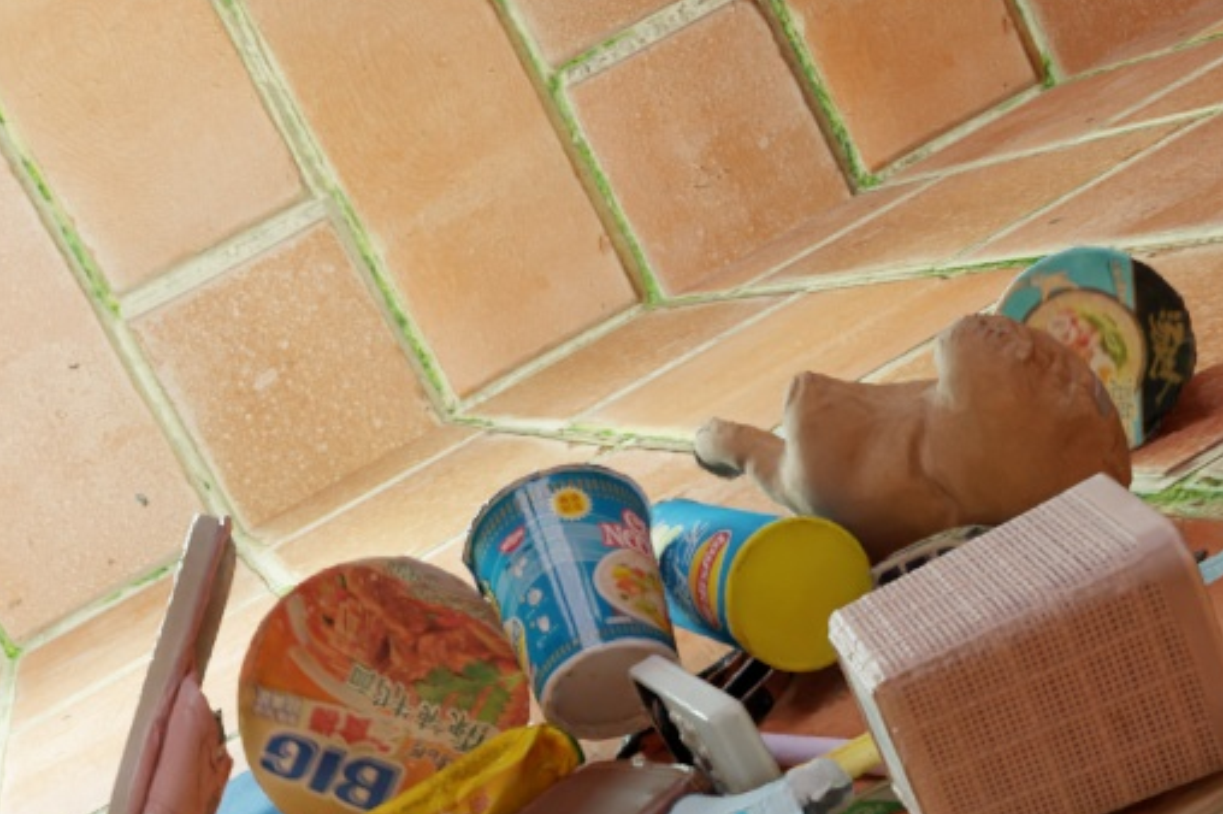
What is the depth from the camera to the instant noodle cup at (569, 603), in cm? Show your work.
Edge pixels: (545, 470), (595, 742)
Real span across the view ≈ 13.4 cm
Span in pixels = √((595 - 545)² + (742 - 470)²) = 277 px
Focal length ≈ 2210 px
Distance from the camera = focal length × real span / span in pixels = 2210 × 13.4 / 277 = 106.9 cm
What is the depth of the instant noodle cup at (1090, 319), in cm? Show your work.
Edge pixels: (1032, 263), (1175, 406)
Real span across the view ≈ 11.0 cm
Span in pixels = √((1175 - 1032)² + (406 - 263)²) = 202 px
Distance from the camera = focal length × real span / span in pixels = 2210 × 11.0 / 202 = 120.3 cm
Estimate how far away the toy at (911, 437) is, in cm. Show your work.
Edge pixels: (709, 471), (1081, 354)
Real span across the view ≈ 18.5 cm
Span in pixels = √((1081 - 709)² + (471 - 354)²) = 390 px
Distance from the camera = focal length × real span / span in pixels = 2210 × 18.5 / 390 = 104.8 cm
